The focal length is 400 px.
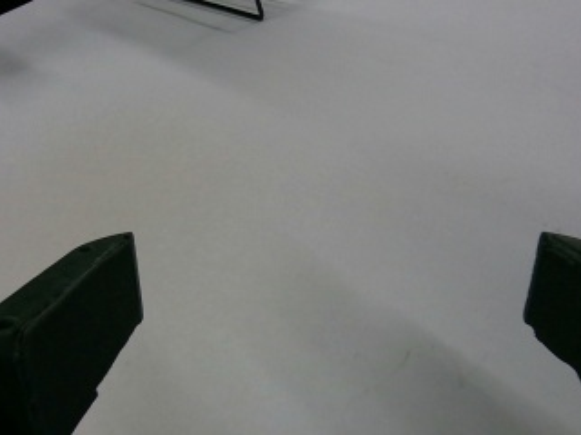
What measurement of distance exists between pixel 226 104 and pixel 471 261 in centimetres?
18.2

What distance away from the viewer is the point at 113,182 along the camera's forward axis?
23.2 cm

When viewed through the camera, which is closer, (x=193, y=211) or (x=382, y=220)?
(x=382, y=220)

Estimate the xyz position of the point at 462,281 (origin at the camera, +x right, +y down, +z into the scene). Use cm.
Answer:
(6.5, 2.5, 14.9)

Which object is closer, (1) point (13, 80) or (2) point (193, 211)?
(2) point (193, 211)

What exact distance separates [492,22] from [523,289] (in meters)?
0.202

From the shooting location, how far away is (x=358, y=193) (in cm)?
18.8

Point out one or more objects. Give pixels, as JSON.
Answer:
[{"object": "rack", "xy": [229, 8]}]

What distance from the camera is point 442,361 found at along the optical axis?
0.133 meters

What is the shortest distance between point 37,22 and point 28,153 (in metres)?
0.275

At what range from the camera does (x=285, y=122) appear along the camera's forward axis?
23.5 cm

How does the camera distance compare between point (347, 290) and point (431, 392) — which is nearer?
point (431, 392)

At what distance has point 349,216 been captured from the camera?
0.592ft

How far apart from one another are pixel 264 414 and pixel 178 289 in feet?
0.220

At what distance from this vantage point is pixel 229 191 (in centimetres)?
20.7

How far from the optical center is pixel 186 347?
0.511ft

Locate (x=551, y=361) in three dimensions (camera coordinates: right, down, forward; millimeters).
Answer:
(84, 47, 126)

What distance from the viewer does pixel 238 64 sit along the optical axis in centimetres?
29.3
